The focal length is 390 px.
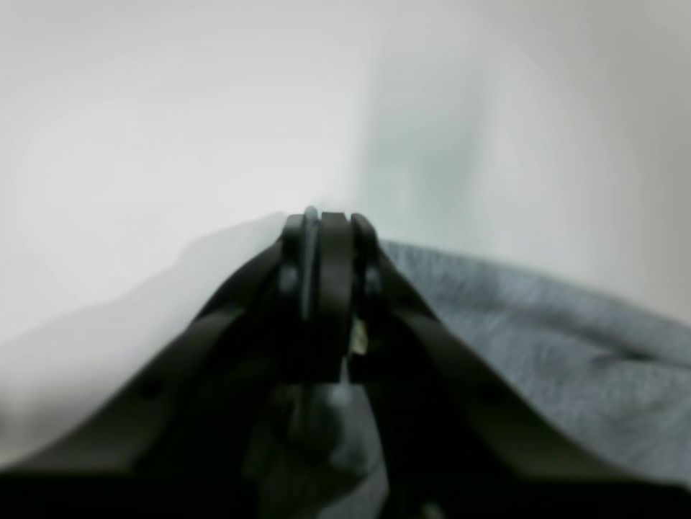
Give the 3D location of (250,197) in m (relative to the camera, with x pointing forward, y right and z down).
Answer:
(0.124, -0.031, -0.020)

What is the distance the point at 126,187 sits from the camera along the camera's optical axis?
0.109 metres

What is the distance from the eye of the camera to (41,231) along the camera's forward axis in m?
0.100

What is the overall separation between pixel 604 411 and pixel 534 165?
0.121 meters

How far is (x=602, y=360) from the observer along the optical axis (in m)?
0.189

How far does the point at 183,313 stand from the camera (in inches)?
4.53

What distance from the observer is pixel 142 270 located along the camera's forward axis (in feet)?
0.363

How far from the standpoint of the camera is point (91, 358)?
105 millimetres

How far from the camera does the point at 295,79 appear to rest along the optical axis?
0.132 metres

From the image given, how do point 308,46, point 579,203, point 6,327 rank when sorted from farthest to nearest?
1. point 579,203
2. point 308,46
3. point 6,327

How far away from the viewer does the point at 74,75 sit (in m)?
0.105

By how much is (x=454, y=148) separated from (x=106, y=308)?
136 millimetres

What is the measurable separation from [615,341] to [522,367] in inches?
2.32

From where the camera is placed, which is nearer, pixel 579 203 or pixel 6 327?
pixel 6 327

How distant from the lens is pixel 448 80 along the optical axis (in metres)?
0.159

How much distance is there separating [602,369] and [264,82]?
0.194 m

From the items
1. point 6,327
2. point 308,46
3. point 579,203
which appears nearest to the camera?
point 6,327

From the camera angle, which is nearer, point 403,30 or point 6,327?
point 6,327

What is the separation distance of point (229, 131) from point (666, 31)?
0.843 feet

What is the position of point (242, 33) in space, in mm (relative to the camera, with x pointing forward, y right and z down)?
(125, -33, -73)

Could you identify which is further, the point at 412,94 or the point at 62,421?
the point at 412,94

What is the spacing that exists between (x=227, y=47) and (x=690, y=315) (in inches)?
10.81

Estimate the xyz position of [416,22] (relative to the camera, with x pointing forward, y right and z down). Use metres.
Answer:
(0.153, 0.027, -0.092)
